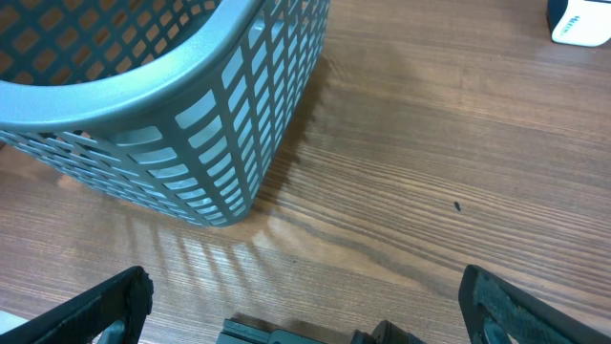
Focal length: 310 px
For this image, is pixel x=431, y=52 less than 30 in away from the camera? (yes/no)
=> Yes.
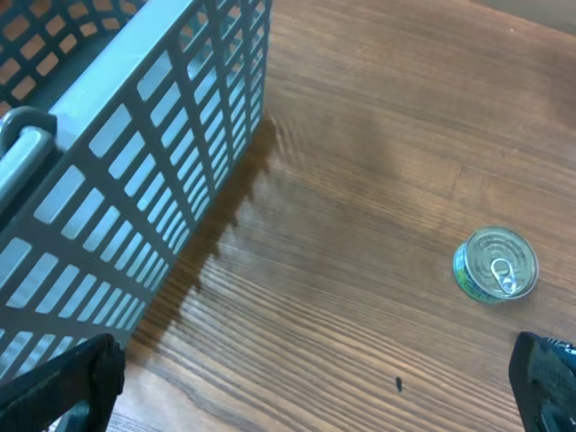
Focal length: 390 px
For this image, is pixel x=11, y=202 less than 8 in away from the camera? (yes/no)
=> Yes.
